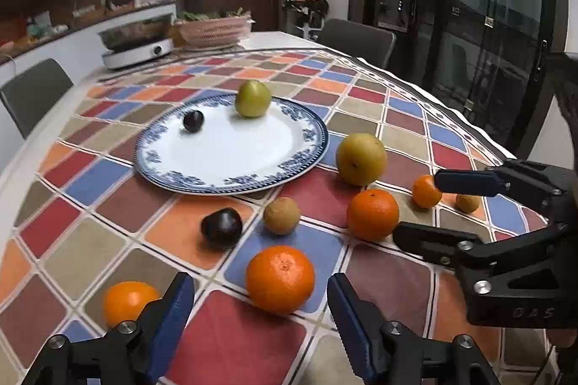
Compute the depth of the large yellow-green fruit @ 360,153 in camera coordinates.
~20.3 cm
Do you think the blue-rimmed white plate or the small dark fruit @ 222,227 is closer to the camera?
the small dark fruit
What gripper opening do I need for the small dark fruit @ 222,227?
~2.8 cm
